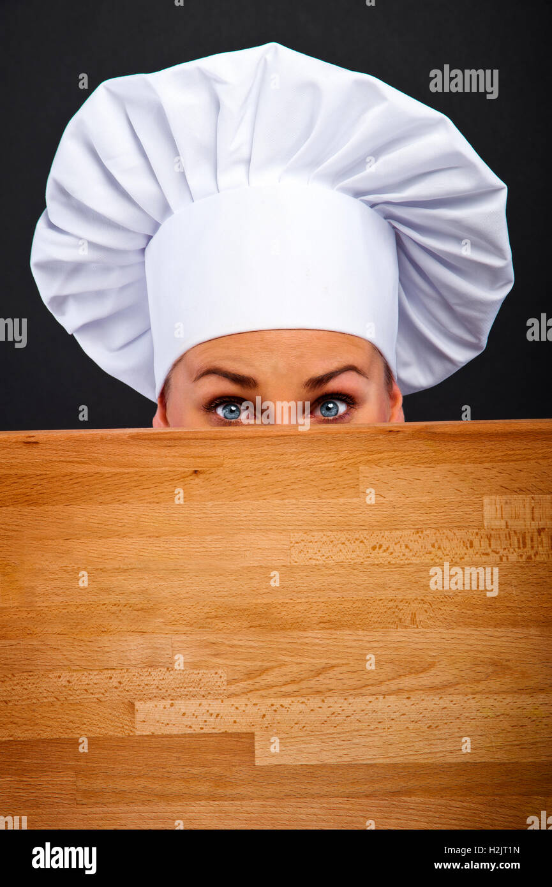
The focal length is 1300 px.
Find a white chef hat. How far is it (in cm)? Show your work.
Pixel: (269, 216)
Endpoints: (49, 206), (507, 231)
Size in pixels = √((507 - 49)² + (231 - 206)²) = 459 px
Physical size ≈ 29.0 cm
Distance from the camera = focal length × physical size / size in pixels = 1300 × 29.0 / 459 = 82.1 cm
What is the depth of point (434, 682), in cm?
61.4
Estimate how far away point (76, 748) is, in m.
0.610
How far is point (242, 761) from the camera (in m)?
0.611
